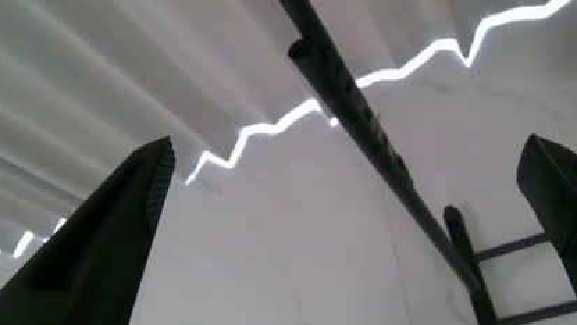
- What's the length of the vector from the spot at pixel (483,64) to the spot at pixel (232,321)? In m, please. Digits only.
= 1.0
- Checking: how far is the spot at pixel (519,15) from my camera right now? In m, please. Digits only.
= 1.2
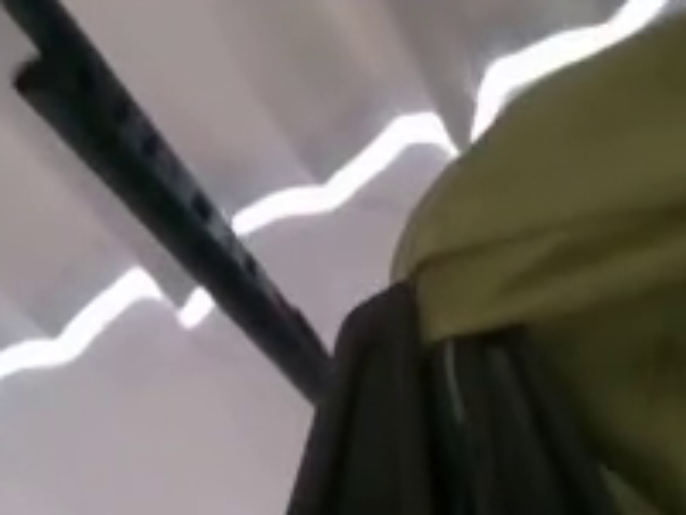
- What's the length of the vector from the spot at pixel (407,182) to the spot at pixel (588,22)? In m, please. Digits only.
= 0.3
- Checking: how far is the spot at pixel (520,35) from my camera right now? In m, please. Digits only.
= 1.4
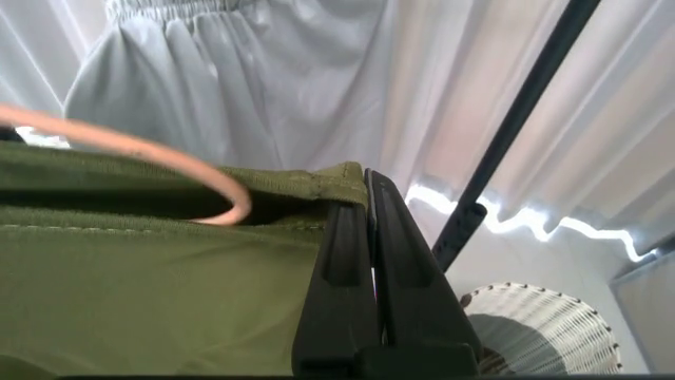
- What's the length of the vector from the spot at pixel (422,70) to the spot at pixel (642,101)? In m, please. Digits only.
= 0.6
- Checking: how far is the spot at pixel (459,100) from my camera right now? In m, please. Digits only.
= 1.1
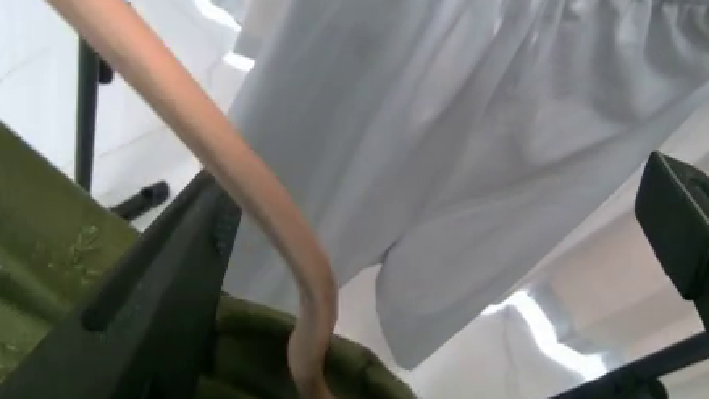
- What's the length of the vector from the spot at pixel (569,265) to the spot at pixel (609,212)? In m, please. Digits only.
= 0.2
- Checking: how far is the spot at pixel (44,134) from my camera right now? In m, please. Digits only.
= 1.2
